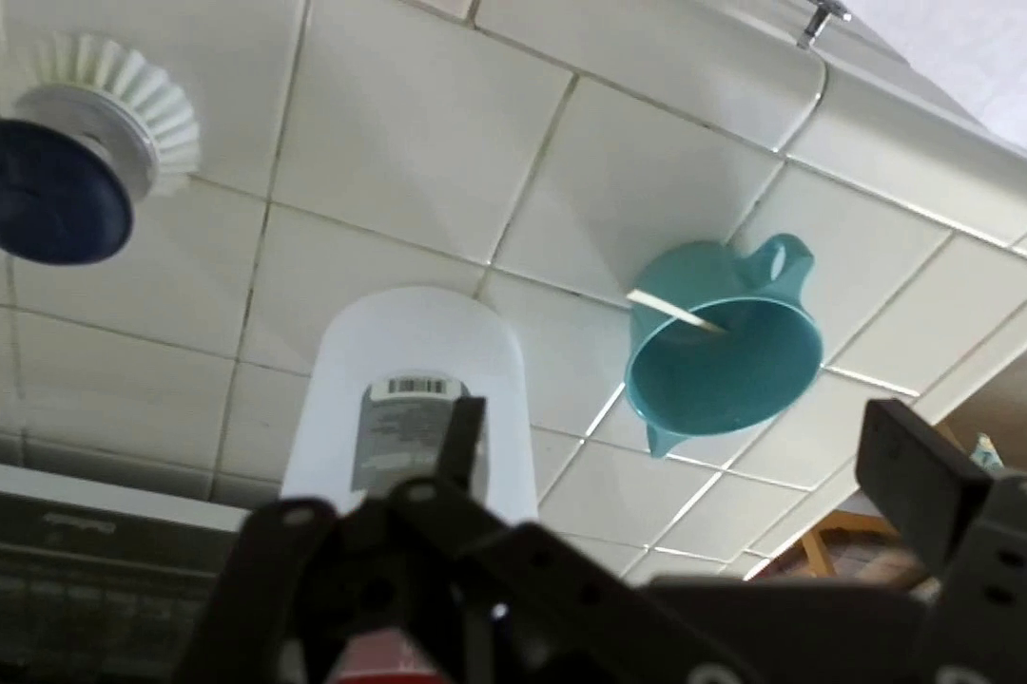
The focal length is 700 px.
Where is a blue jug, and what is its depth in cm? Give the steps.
Position in the image: (733, 375)
Edges: (710, 241), (731, 432)
Size in the image = √((731 - 710)² + (432 - 241)²) = 192 px
Physical size ≈ 10.2 cm
Distance from the camera = focal length × physical size / size in the image = 700 × 10.2 / 192 = 37.2 cm
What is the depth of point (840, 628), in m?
0.087
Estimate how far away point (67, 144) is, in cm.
24.1
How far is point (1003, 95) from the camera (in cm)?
133.6
